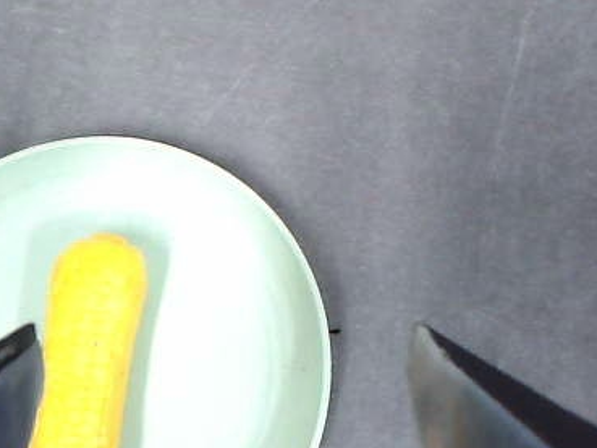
**Would the plate @ (228, 287) be farther from the viewpoint than the corn @ (84, 397)?**
yes

**Tell me the distance between the plate @ (228, 287) and the corn @ (84, 397). Tell me briefly.**
roughly 0.083 metres

**How far off is the surface at (42, 23) from whoever took this picture? Tell me briefly.**
0.373 metres.

**What distance separates the surface at (248, 105) from the camera? Tell me briefly.**
That's 0.367 metres.

**Guess how far the surface at (510, 301) is from the lens. Tell me briefly.**
I'd say 0.347 metres.

**What distance separates the surface at (131, 84) from the camera? Tell me briefly.**
I'd estimate 0.366 metres.

**How far from the camera would you say the surface at (491, 215) is? Tell me briefly.**
0.359 metres or so.

**For this image, is the surface at (275, 107) less than 0.46 metres away from the camera?**
yes

